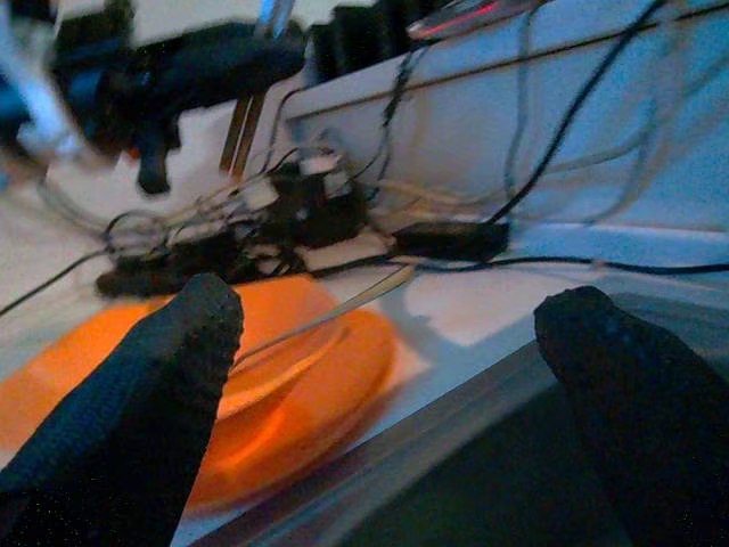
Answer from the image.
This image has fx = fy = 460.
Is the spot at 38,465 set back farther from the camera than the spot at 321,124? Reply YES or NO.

NO

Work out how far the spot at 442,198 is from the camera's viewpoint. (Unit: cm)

Around 56.6 cm.

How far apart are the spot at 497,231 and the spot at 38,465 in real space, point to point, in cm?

I'd say 47.1 cm.

